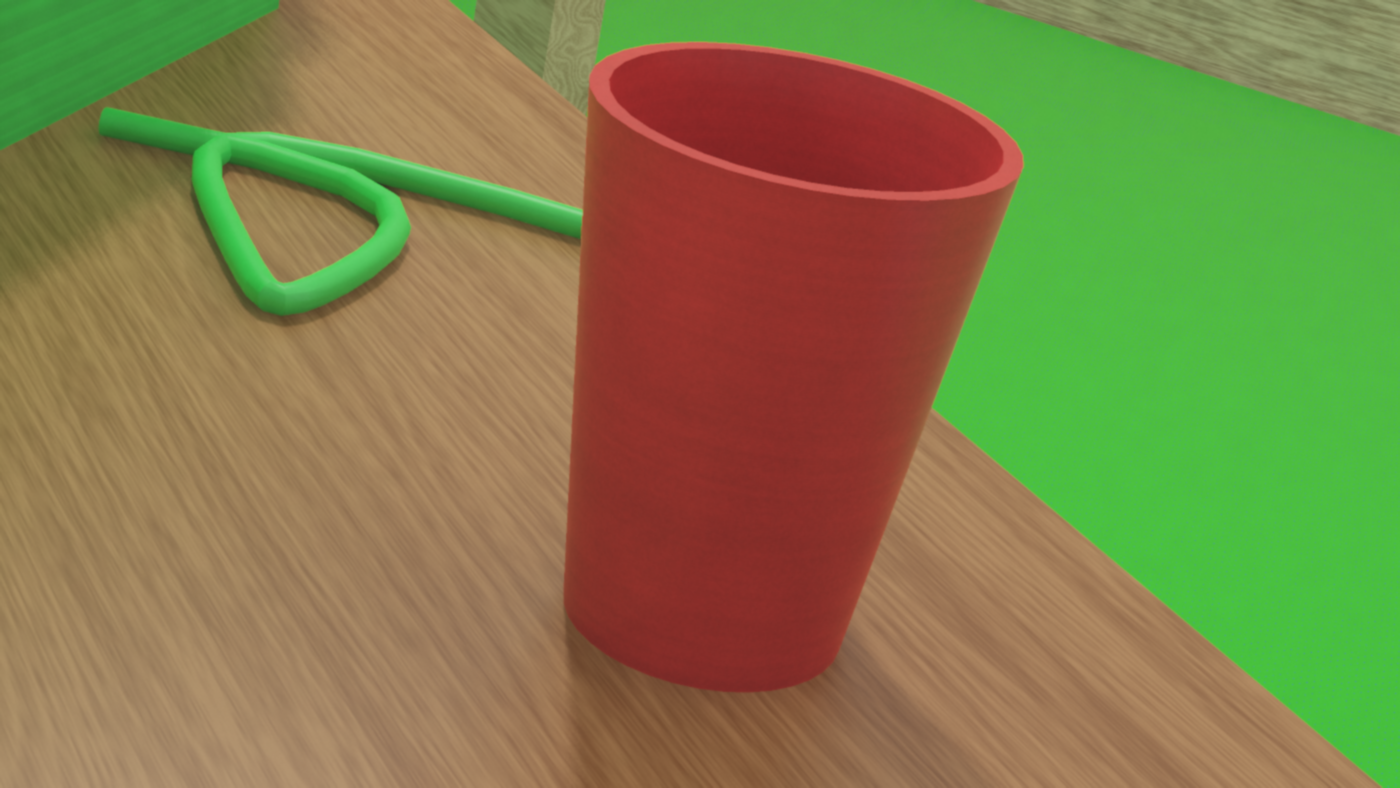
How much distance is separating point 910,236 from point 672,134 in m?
0.061

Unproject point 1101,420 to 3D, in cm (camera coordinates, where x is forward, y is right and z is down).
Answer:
(249.1, 41.2, 2.7)

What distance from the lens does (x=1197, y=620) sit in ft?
6.980

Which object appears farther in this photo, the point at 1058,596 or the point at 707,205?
the point at 1058,596

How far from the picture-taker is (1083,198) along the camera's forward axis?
313.8 cm

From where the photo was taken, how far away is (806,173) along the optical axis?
1.304 feet

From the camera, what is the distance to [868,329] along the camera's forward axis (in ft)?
1.143

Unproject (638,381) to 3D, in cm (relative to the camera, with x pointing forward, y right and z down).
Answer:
(35.9, -0.9, -0.2)

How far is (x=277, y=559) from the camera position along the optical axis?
1.286ft

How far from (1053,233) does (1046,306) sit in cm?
25.6

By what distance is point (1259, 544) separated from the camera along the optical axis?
229.1cm

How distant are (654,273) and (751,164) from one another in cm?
5.4

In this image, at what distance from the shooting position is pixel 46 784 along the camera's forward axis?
0.327 meters

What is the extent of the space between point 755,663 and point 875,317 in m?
0.063

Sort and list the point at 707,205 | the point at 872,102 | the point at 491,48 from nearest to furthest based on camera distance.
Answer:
the point at 707,205 → the point at 872,102 → the point at 491,48

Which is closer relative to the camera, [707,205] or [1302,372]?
[707,205]

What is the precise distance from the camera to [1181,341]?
2737 mm

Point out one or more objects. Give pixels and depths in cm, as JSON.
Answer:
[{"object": "cup", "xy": [759, 345], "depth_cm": 34.8}]
